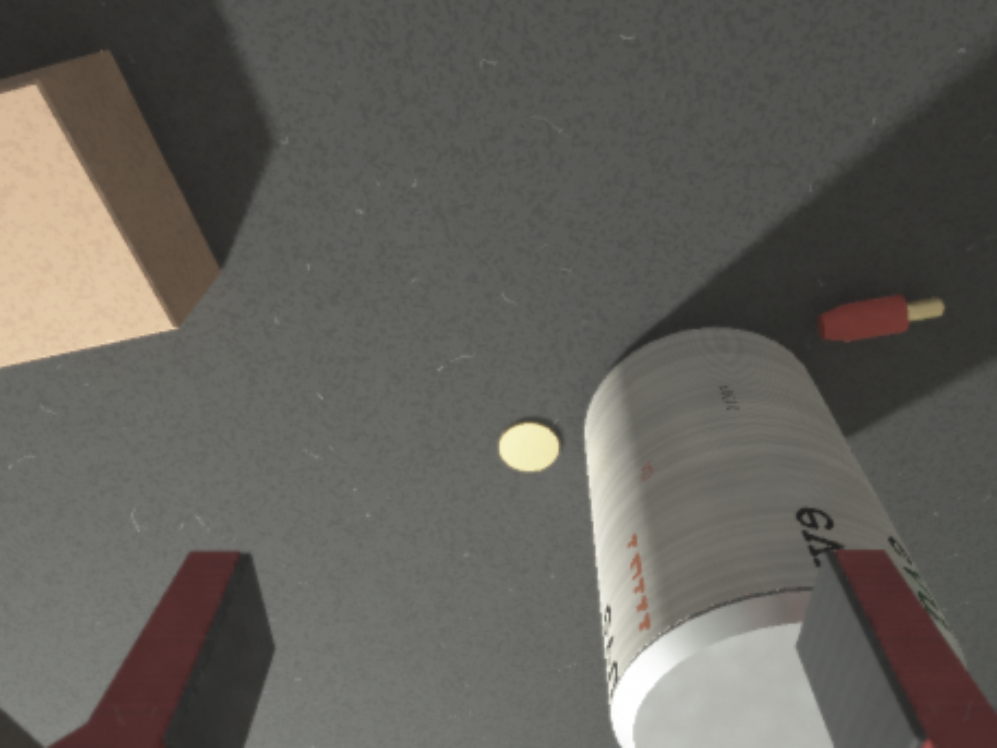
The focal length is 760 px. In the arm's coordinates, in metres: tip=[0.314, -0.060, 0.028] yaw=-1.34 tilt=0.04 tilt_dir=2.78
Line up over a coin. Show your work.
Coin: pixel (529, 445)
Spot straight below the gripper: (534, 259)
Error right in the image ≈ -0.001 m
Error up in the image ≈ -0.065 m
Image right, in the arm's axes = (cos(yaw), sin(yaw)) = (cos(-1.34), sin(-1.34)) = (0.229, -0.973)
Image up, in the arm's axes = (-sin(yaw), cos(yaw)) = (0.973, 0.229)
Move = error right * image right + error up * image up = -0.001 * (0.229, -0.973) + (-0.065) * (0.973, 0.229) = (-0.063, -0.014) m
Target = tip + move = (0.314, -0.060) + (-0.063, -0.014) = (0.251, -0.074) m
Distance to move = sqrt((-0.063)^2 + (-0.014)^2) = 0.065 m
Lined up already (within 0.02 m)? 0.065 >= 0.02, so no
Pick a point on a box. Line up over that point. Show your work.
Box: pixel (44, 221)
Spot straight below the gripper: (534, 259)
Error right in the image ≈ -0.114 m
Error up in the image ≈ 0.024 m
Image right, in the arm's axes = (cos(yaw), sin(yaw)) = (cos(-1.34), sin(-1.34)) = (0.229, -0.973)
Image up, in the arm's axes = (-sin(yaw), cos(yaw)) = (0.973, 0.229)
Move = error right * image right + error up * image up = -0.114 * (0.229, -0.973) + 0.024 * (0.973, 0.229) = (-0.003, 0.116) m
Target = tip + move = (0.314, -0.060) + (-0.003, 0.116) = (0.311, 0.056) m
Distance to move = sqrt((-0.003)^2 + 0.116^2) = 0.116 m
Lined up already (within 0.02 m)? 0.116 >= 0.02, so no
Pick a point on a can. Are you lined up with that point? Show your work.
Can: pixel (723, 561)
Spot straight below the gripper: (534, 259)
Error right in the image ≈ 0.038 m
Error up in the image ≈ -0.022 m
Image right, in the arm's axes = (cos(yaw), sin(yaw)) = (cos(-1.34), sin(-1.34)) = (0.229, -0.973)
Image up, in the arm's axes = (-sin(yaw), cos(yaw)) = (0.973, 0.229)
Move = error right * image right + error up * image up = 0.038 * (0.229, -0.973) + (-0.022) * (0.973, 0.229) = (-0.013, -0.042) m
Target = tip + move = (0.314, -0.060) + (-0.013, -0.042) = (0.301, -0.102) m
Distance to move = sqrt((-0.013)^2 + (-0.042)^2) = 0.044 m
Lined up (within 0.02 m)? 0.044 >= 0.02, so no
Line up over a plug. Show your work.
Plug: pixel (875, 317)
Spot straight below the gripper: (534, 259)
Error right in the image ≈ 0.097 m
Error up in the image ≈ -0.011 m
Image right, in the arm's axes = (cos(yaw), sin(yaw)) = (cos(-1.34), sin(-1.34)) = (0.229, -0.973)
Image up, in the arm's axes = (-sin(yaw), cos(yaw)) = (0.973, 0.229)
Move = error right * image right + error up * image up = 0.097 * (0.229, -0.973) + (-0.011) * (0.973, 0.229) = (0.012, -0.097) m
Target = tip + move = (0.314, -0.060) + (0.012, -0.097) = (0.326, -0.157) m
Distance to move = sqrt(0.012^2 + (-0.097)^2) = 0.098 m
Lined up already (within 0.02 m)? 0.098 >= 0.02, so no
